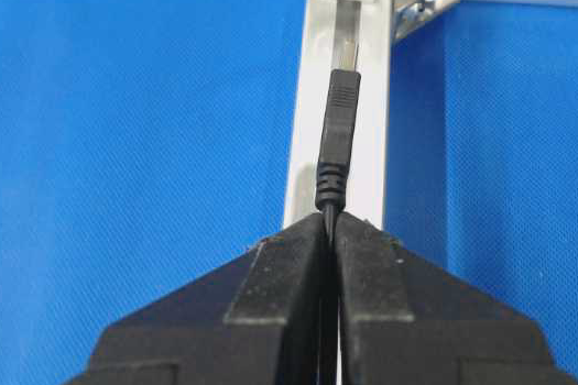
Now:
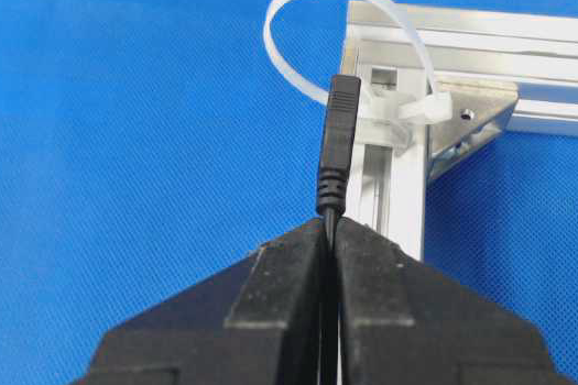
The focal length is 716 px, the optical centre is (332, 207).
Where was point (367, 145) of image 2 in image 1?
[338, 0]
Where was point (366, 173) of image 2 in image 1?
[338, 30]
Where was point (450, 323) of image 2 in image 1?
on the gripper
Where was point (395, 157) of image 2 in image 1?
[363, 15]
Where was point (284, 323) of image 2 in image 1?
on the gripper
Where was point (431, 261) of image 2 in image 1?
[398, 113]
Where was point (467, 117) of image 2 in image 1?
out of view
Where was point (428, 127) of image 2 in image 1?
out of view
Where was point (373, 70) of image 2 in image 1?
out of view
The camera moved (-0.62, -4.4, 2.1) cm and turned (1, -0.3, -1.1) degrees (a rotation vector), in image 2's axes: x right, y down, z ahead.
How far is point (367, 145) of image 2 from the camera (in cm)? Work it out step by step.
In image 1: (338, 0)
Lens distortion: small
Without the rotation = (338, 0) rotated by (-1, 0.3, 1.1) degrees = (346, 14)
Shift in y = 14 - 145 = -131 px
Pixels from centre = 14 - 207 = -193 px
Depth = (focal length * move down - pixels from centre * move ahead) / shift = (716 * (-4.4) - (-193) * 2.1) / (-131) = (-3150.4 - (-405.3)) / (-131) = -2745.1 / (-131) = 21.0 cm
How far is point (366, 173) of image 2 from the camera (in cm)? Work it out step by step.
In image 1: (338, 30)
Lens distortion: small
Without the rotation = (338, 30) rotated by (-1, 0.3, 1.1) degrees = (345, 43)
Shift in y = 43 - 173 = -130 px
Pixels from centre = 43 - 207 = -164 px
Depth = (focal length * move down - pixels from centre * move ahead) / shift = (716 * (-4.4) - (-164) * 2.1) / (-130) = (-3150.4 - (-344.4)) / (-130) = -2806 / (-130) = 21.6 cm
